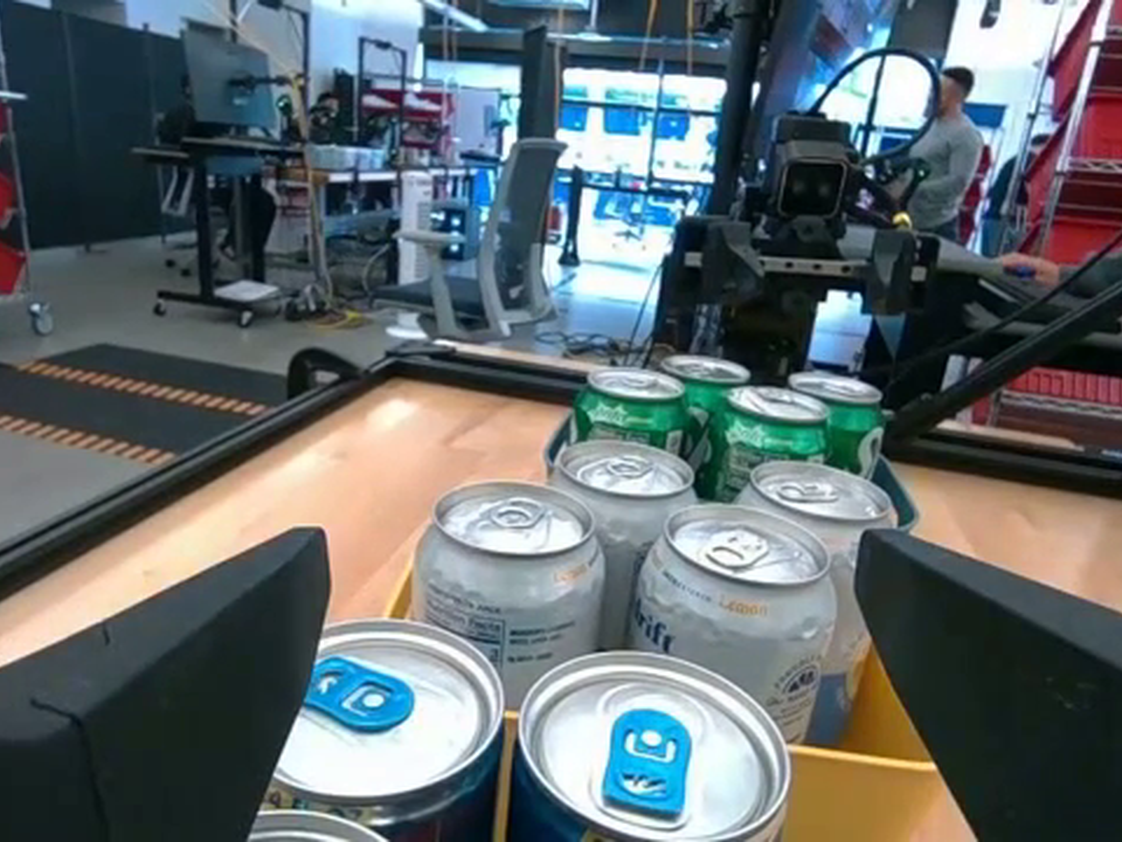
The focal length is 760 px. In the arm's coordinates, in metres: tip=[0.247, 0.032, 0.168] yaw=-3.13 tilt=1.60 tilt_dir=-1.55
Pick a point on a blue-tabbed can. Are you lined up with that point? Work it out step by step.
Blue-tabbed can: pixel (386, 763)
Going straight down, the gripper lands at: (579, 829)
Error right in the picture ≈ -0.034 m
Error up in the picture ≈ 0.009 m
Picture right, in the arm's axes = (cos(yaw), sin(yaw)) = (cos(-3.13), sin(-3.13)) = (-1.000, -0.012)
Picture up, in the arm's axes = (-sin(yaw), cos(yaw)) = (0.012, -1.000)
Move = error right × picture right + error up × picture up = -0.034 × (-1.000, -0.012) + 0.009 × (0.012, -1.000) = (0.034, -0.009) m
New position = tip + move = (0.247, 0.032) + (0.034, -0.009) = (0.281, 0.023) m
Length of the move = √(0.034² + (-0.009)²) = 0.035 m
Lined up (within 0.02 m)? 0.035 ≥ 0.02, so no
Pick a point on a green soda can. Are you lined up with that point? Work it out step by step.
Green soda can: pixel (632, 401)
Going straight down, the gripper lands at: (579, 829)
Error right in the picture ≈ 0.040 m
Error up in the picture ≈ 0.288 m
Picture right, in the arm's axes = (cos(yaw), sin(yaw)) = (cos(-3.13), sin(-3.13)) = (-1.000, -0.012)
Picture up, in the arm's axes = (-sin(yaw), cos(yaw)) = (0.012, -1.000)
Move = error right × picture right + error up × picture up = 0.040 × (-1.000, -0.012) + 0.288 × (0.012, -1.000) = (-0.037, -0.288) m
New position = tip + move = (0.247, 0.032) + (-0.037, -0.288) = (0.210, -0.256) m
Length of the move = √((-0.037)² + (-0.288)²) = 0.290 m
Lined up (within 0.02 m)? 0.290 ≥ 0.02, so no
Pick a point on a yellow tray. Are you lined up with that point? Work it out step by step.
Yellow tray: pixel (866, 787)
Going straight down, the gripper lands at: (579, 829)
Error right in the picture ≈ 0.101 m
Error up in the picture ≈ 0.092 m
Picture right, in the arm's axes = (cos(yaw), sin(yaw)) = (cos(-3.13), sin(-3.13)) = (-1.000, -0.012)
Picture up, in the arm's axes = (-sin(yaw), cos(yaw)) = (0.012, -1.000)
Move = error right × picture right + error up × picture up = 0.101 × (-1.000, -0.012) + 0.092 × (0.012, -1.000) = (-0.100, -0.093) m
New position = tip + move = (0.247, 0.032) + (-0.100, -0.093) = (0.147, -0.061) m
Length of the move = √((-0.100)² + (-0.093)²) = 0.137 m
Lined up (within 0.02 m)? 0.137 ≥ 0.02, so no
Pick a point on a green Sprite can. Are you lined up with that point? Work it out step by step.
Green Sprite can: pixel (772, 424)
Going straight down, the gripper lands at: (579, 829)
Error right in the picture ≈ 0.110 m
Error up in the picture ≈ 0.271 m
Picture right, in the arm's axes = (cos(yaw), sin(yaw)) = (cos(-3.13), sin(-3.13)) = (-1.000, -0.012)
Picture up, in the arm's axes = (-sin(yaw), cos(yaw)) = (0.012, -1.000)
Move = error right × picture right + error up × picture up = 0.110 × (-1.000, -0.012) + 0.271 × (0.012, -1.000) = (-0.107, -0.272) m
New position = tip + move = (0.247, 0.032) + (-0.107, -0.272) = (0.140, -0.240) m
Length of the move = √((-0.107)² + (-0.272)²) = 0.292 m
Lined up (within 0.02 m)? 0.292 ≥ 0.02, so no
